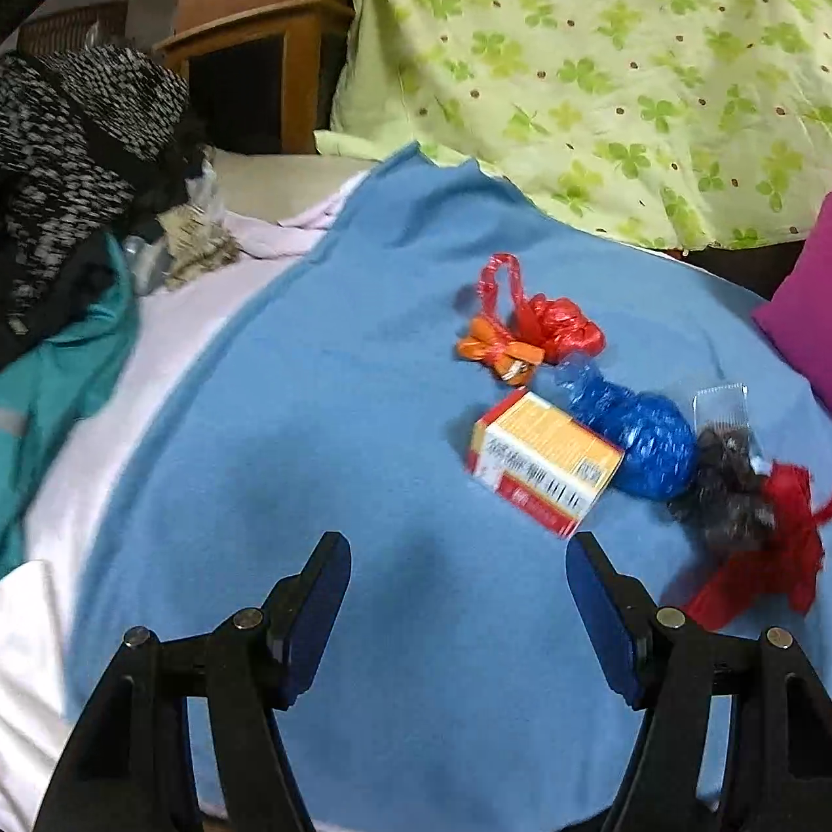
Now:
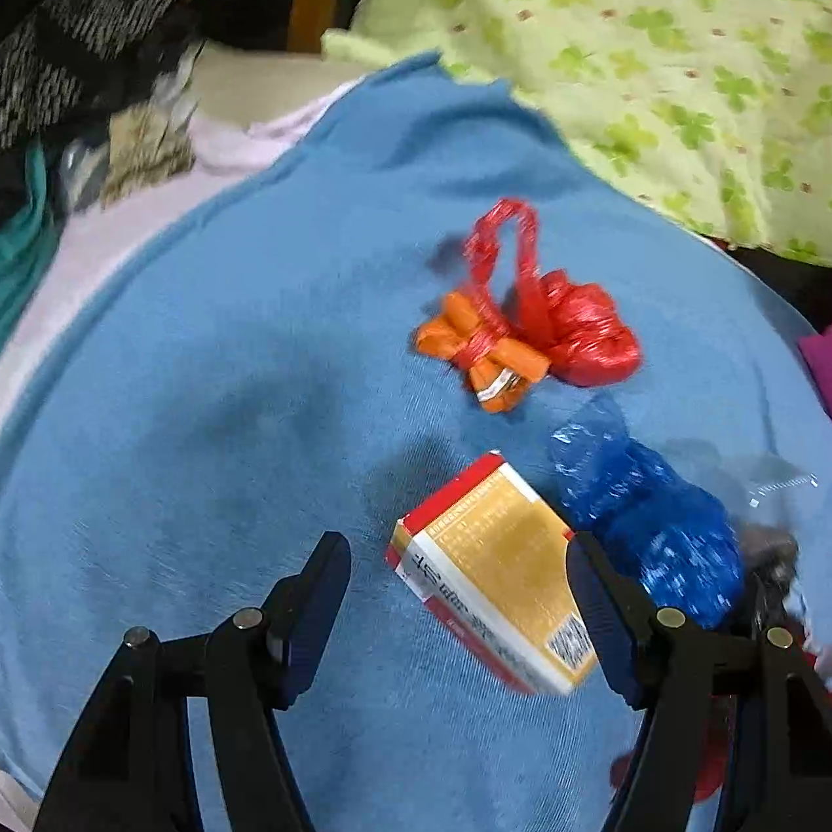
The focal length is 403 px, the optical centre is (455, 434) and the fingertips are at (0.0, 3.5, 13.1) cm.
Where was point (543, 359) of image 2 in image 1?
[539, 350]
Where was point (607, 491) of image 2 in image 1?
[594, 405]
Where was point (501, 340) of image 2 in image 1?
[511, 343]
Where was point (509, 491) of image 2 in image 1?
[535, 404]
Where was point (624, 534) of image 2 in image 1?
[611, 426]
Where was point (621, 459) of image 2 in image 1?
[599, 383]
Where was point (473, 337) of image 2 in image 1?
[493, 343]
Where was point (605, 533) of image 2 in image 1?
[598, 426]
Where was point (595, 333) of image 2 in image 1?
[570, 328]
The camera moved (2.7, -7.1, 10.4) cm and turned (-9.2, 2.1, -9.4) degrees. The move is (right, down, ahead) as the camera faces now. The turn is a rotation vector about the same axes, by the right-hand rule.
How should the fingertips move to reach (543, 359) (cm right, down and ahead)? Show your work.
Match in image 1: (539, 350)
Lens distortion: small
Corrected for the turn = (539, 350) rotated by (9.2, -2.1, 9.4) degrees = (546, 295)
Parallax in y = 295 - 359 = -64 px
Pixels from centre = 295 - 434 = -139 px
Depth = (focal length · move down - pixels from centre · move ahead) / parallax = (403 · (-7.1) - (-139) · 10.4) / (-64) = (-2861.3 - (-1445.6)) / (-64) = -1415.7 / (-64) = 22.1 cm
Right of the camera = (x - centre x) · depth / focal length = (543 - 455) · 22.1 / 403 = 4.8 cm
Down from the camera = (y - centre y) · depth / focal length = (359 - 434) · 22.1 / 403 = -4.1 cm
Offset = (right, down, depth) - fingertips = (4.8, -4.1, 22.1) - (0.0, 3.5, 13.1) = (4.8, -7.6, 9.0) cm
Would closing now pinch that exact spot? no
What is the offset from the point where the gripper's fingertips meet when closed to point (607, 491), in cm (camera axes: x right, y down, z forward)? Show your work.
Match in image 1: (594, 405)
Lens distortion: small
Corrected for the turn = (594, 405) rotated by (9.2, -2.1, 9.4) degrees = (589, 362)
Parallax in y = 362 - 491 = -129 px
Pixels from centre = 362 - 434 = -72 px
Depth = (focal length · move down - pixels from centre · move ahead) / parallax = (403 · (-7.1) - (-72) · 10.4) / (-129) = (-2861.3 - (-748.8)) / (-129) = -2112.5 / (-129) = 16.4 cm
Right of the camera ≈ 6.6 cm
Down from the camera ≈ 2.4 cm
Offset = (right, down, depth) - fingertips = (6.6, 2.4, 16.4) - (0.0, 3.5, 13.1) = (6.6, -1.1, 3.3) cm
Would closing now pinch that exact spot? no
